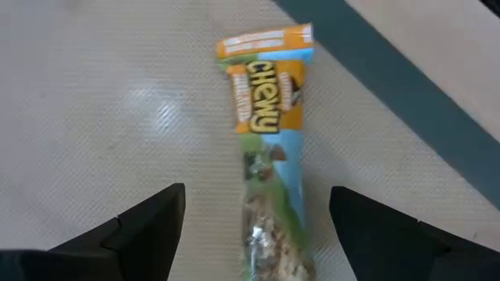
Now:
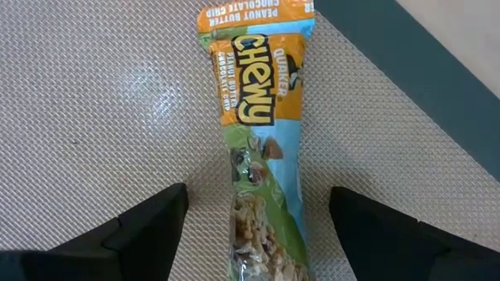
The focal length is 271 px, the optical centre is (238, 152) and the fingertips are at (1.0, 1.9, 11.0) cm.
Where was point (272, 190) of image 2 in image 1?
[278, 187]
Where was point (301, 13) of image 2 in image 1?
[301, 43]
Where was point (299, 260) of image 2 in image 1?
[299, 245]
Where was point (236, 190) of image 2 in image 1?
[248, 187]
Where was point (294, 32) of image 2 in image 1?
[296, 58]
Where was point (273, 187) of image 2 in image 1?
[279, 184]
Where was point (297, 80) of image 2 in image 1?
[298, 97]
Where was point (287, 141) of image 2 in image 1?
[291, 147]
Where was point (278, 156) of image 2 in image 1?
[283, 159]
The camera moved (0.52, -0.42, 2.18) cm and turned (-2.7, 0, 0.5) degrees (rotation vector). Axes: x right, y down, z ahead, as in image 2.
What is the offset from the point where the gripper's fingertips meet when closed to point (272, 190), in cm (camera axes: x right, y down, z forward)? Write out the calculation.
Same point in image 1: (278, 187)
Lens distortion: small
With the camera's turn undone = (278, 187) rotated by (2.7, 0, -0.5) degrees = (278, 174)
Parallax in y = 174 − 190 = -16 px
Pixels from centre = 174 − 152 = 22 px
Depth = (focal length × move down − pixels from centre × move ahead) / parallax = (271 × (-0.42) − 22 × 2.18) / (-16) = (-113.82 − 47.96) / (-16) = -161.78 / (-16) = 10.1 cm
Right of the camera = (x − centre x) × depth / focal length = (272 − 238) × 10.1 / 271 = 1.3 cm
Down from the camera = (y − centre y) × depth / focal length = (190 − 152) × 10.1 / 271 = 1.4 cm
Offset = (right, down, depth) − fingertips = (1.3, 1.4, 10.1) − (1.0, 1.9, 11.0) = (0.3, -0.5, -0.9) cm
Between the fingers? yes
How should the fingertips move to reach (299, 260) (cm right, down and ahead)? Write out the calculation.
Same point in image 1: (299, 245)
Lens distortion: small
With the camera's turn undone = (299, 245) rotated by (2.7, 0, -0.5) degrees = (299, 230)
Parallax in y = 230 − 260 = -30 px
Pixels from centre = 230 − 152 = 78 px
Depth = (focal length × move down − pixels from centre × move ahead) / parallax = (271 × (-0.42) − 78 × 2.18) / (-30) = (-113.82 − 170.04) / (-30) = -283.86 / (-30) = 9.5 cm
Right of the camera = (x − centre x) × depth / focal length = (299 − 238) × 9.5 / 271 = 2.1 cm
Down from the camera = (y − centre y) × depth / focal length = (260 − 152) × 9.5 / 271 = 3.8 cm
Offset = (right, down, depth) − fingertips = (2.1, 3.8, 9.5) − (1.0, 1.9, 11.0) = (1.1, 1.9, -1.5) cm
Between the fingers? maybe
